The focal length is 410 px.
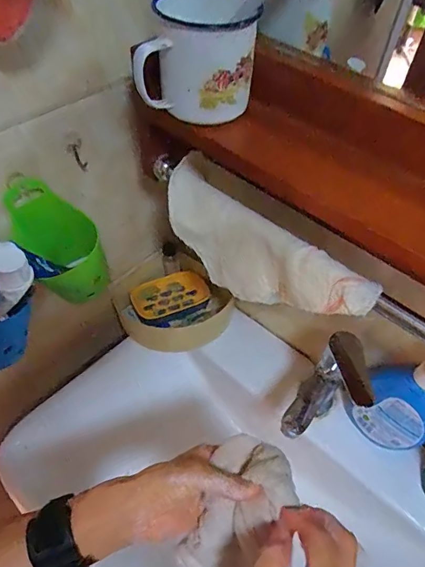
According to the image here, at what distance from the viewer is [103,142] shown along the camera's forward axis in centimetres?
50.6

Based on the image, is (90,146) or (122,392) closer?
(90,146)

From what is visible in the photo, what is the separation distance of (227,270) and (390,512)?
420 millimetres

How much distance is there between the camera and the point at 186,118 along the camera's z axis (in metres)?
0.418

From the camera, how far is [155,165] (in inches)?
19.88

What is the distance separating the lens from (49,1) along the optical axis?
361 mm

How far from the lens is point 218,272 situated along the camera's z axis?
20.65 inches

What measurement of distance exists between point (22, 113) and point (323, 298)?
360 millimetres

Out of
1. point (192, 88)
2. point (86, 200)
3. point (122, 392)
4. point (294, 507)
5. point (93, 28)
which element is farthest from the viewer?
point (122, 392)

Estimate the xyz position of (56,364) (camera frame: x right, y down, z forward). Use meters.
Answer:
(-0.251, 0.131, 0.657)

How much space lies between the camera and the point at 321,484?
61.5cm

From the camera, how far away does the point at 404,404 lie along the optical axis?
1.677ft

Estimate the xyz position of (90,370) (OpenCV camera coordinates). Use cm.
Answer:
(-19.3, 13.9, 64.6)

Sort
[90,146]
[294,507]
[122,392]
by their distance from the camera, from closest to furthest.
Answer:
1. [294,507]
2. [90,146]
3. [122,392]

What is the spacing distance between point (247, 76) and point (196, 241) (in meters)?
0.184

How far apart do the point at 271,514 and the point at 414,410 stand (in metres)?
0.273

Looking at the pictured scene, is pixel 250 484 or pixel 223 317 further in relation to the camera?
pixel 223 317

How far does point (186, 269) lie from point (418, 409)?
0.433 metres

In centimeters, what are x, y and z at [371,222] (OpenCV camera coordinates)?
(15.6, -5.9, 41.1)

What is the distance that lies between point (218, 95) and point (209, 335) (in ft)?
1.211

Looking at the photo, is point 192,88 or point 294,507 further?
point 192,88

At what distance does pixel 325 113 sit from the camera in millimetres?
400

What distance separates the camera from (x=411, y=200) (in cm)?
38.8
